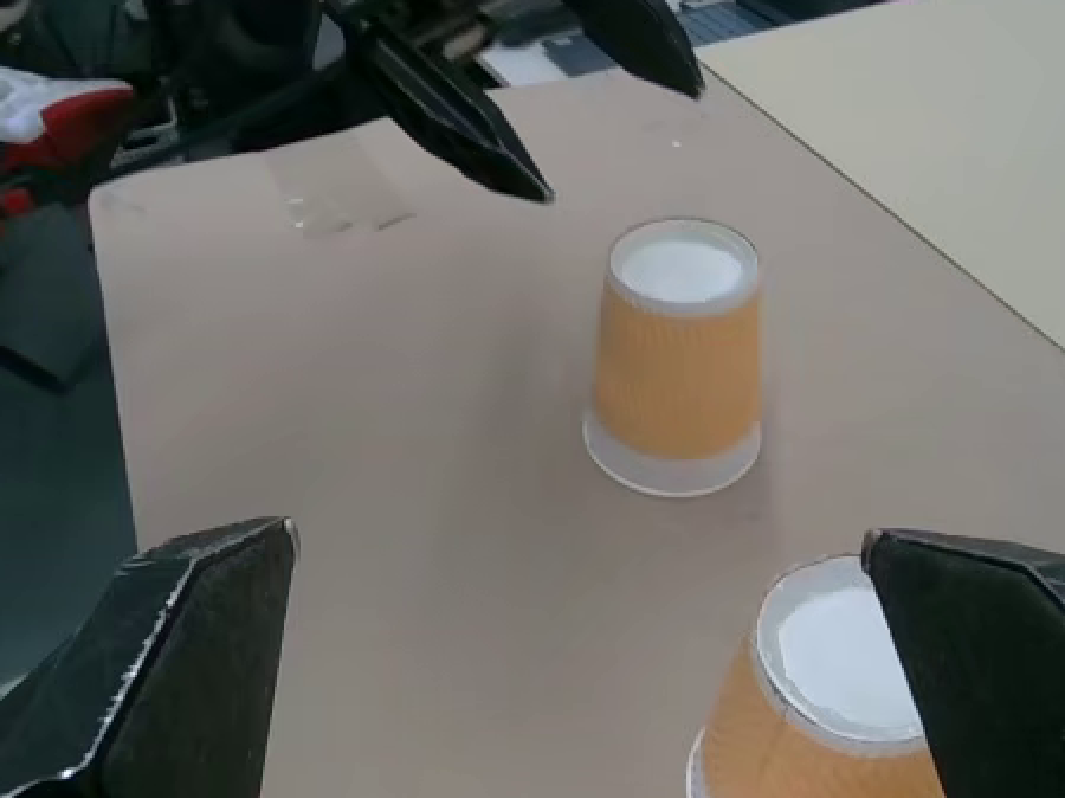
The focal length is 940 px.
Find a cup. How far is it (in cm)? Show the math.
Location: (675, 415)
Opposite edges: (672, 221), (672, 496)
Size in pixels = 496 − 221 = 275 px
Real size ≈ 10.1 cm
Depth = focal length × real size / size in pixels = 940 × 10.1 / 275 = 34.5 cm
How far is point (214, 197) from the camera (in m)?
0.530
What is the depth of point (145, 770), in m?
0.061
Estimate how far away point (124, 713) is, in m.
0.060
